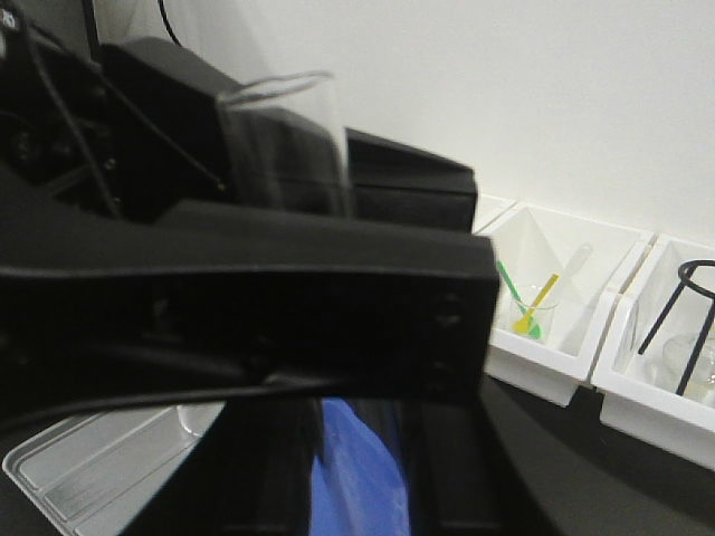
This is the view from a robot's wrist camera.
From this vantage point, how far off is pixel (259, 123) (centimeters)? approx. 9.0 cm
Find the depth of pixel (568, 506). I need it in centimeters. approx. 6.4 cm
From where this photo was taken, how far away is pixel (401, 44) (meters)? approx. 0.733 m
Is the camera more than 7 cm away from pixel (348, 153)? yep
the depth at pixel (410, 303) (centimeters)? approx. 6.9 cm
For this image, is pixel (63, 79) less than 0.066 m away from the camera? nope
